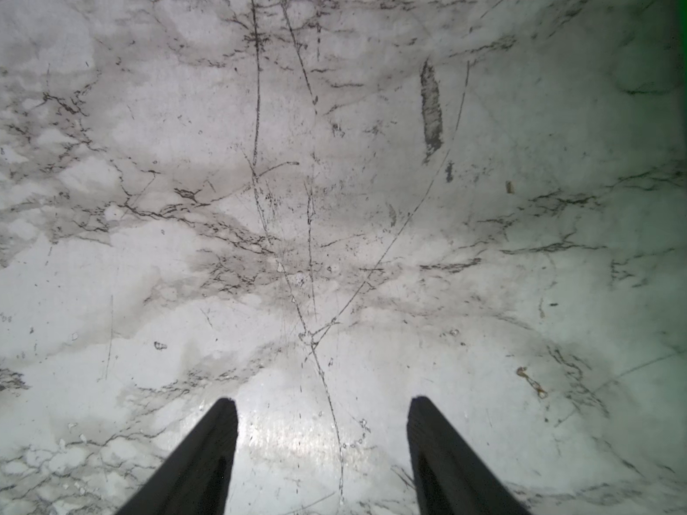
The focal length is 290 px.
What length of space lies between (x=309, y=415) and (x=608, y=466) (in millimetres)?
156

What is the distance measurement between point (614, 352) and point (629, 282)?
33 millimetres

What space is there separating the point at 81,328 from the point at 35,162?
10.6 centimetres

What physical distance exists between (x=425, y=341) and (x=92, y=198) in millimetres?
218

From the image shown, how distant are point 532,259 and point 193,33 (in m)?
0.22

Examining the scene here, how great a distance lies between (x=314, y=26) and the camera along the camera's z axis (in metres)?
0.16

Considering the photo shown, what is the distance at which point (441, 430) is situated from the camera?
0.08 metres

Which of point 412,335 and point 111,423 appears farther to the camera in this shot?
point 111,423

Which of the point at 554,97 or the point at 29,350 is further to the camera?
the point at 29,350

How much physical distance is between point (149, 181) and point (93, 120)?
53 millimetres

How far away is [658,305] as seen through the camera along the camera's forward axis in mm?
152

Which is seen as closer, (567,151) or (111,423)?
(567,151)

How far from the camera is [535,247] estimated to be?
0.508ft

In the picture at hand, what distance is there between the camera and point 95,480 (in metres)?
0.19

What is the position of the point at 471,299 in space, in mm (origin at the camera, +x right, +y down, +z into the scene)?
(67, 20, 160)

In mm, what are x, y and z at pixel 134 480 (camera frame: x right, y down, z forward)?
(-140, 138, 187)

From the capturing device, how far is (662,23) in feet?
0.47

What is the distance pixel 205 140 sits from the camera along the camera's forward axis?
165mm

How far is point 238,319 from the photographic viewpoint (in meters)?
0.17

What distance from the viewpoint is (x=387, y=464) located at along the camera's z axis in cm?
17.1

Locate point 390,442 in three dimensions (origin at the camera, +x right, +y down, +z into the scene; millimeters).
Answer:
(26, 98, 170)
